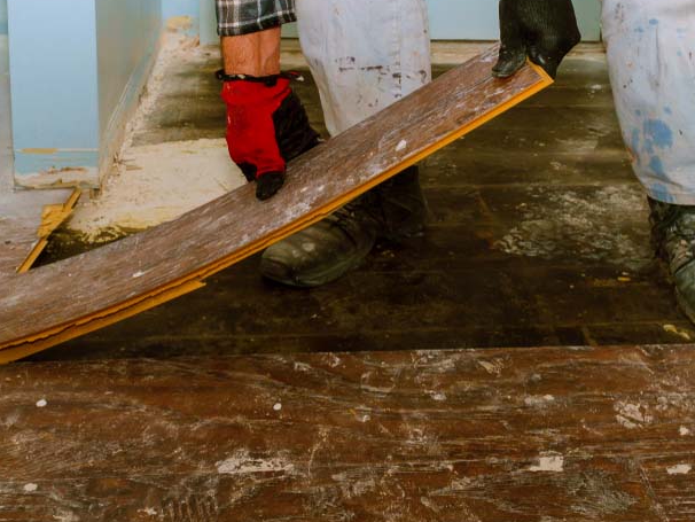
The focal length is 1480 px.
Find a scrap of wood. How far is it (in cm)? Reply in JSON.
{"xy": [195, 234], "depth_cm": 211.1}
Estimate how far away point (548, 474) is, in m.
1.770
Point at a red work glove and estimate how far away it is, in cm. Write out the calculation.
Pixel: (265, 127)
Edge pixels: (255, 77), (276, 192)
Size in the image = √((276 - 255)² + (192 - 77)²) = 117 px
Actual size ≈ 16.9 cm
Depth = focal length · actual size / size in the image = 1480 · 16.9 / 117 = 213.8 cm
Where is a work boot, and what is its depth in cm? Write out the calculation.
Pixel: (348, 234)
Edge pixels: (268, 279), (421, 193)
Size in the image = √((421 - 268)² + (279 - 193)²) = 176 px
Actual size ≈ 28.7 cm
Depth = focal length · actual size / size in the image = 1480 · 28.7 / 176 = 241.3 cm
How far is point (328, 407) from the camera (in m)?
1.883
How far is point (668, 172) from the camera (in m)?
2.288
